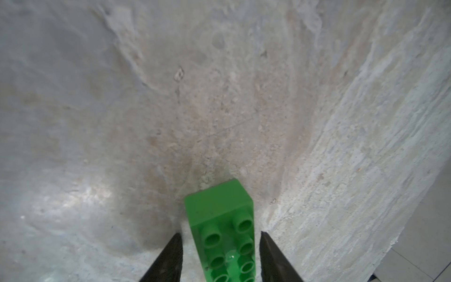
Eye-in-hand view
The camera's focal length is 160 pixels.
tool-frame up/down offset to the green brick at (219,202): up 3.1 cm
